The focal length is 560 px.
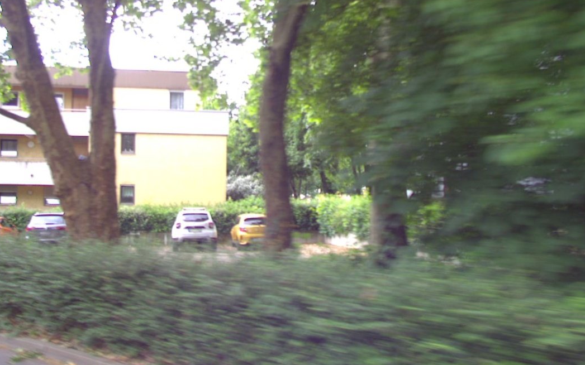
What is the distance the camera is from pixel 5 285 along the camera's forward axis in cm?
595

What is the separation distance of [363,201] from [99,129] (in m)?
14.8

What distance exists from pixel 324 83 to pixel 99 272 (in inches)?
164

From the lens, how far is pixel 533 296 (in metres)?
3.59

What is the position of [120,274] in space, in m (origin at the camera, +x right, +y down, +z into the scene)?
(-1.64, 0.85, 5.10)

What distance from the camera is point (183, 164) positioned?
29.7 metres

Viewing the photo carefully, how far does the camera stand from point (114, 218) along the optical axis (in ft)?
28.1

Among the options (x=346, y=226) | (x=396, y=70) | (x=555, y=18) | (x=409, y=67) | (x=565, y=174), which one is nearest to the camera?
(x=555, y=18)

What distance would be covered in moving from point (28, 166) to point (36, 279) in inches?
1034

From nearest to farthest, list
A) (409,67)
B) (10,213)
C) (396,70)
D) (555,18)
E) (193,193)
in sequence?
(555,18) < (409,67) < (396,70) < (10,213) < (193,193)

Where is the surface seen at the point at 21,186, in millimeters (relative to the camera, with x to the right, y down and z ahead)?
(-14954, 163, 29049)

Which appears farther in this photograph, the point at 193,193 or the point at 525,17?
the point at 193,193

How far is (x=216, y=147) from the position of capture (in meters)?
30.2

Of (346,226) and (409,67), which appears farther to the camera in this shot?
(346,226)

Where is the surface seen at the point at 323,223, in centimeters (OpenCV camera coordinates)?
(135, 189, 2673)

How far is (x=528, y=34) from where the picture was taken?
110 inches

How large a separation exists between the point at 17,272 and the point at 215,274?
108 inches

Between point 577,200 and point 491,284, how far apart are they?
1.37 metres

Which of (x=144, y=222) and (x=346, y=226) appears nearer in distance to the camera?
(x=144, y=222)

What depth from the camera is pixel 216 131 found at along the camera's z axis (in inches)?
1188

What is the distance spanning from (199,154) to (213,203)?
8.90ft

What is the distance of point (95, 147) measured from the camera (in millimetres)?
8636

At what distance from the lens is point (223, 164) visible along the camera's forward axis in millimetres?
30213
